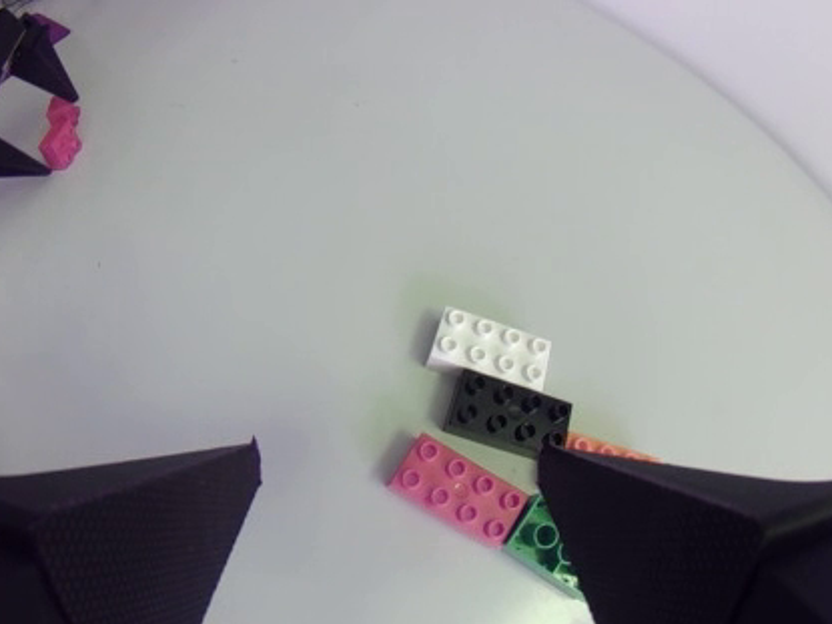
Does the small pink brick at <444, 482> have a width above 1.8 cm? Answer in JSON.
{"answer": true}

The location of the green brick at <532, 544>: how do I move the small pink brick at <444, 482> there, using the camera's left/right, up/down and forward/back? I need it in cm. Positive means right and down and forward. Answer in JSON.
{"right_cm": 4.4, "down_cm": 3.3, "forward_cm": -0.8}

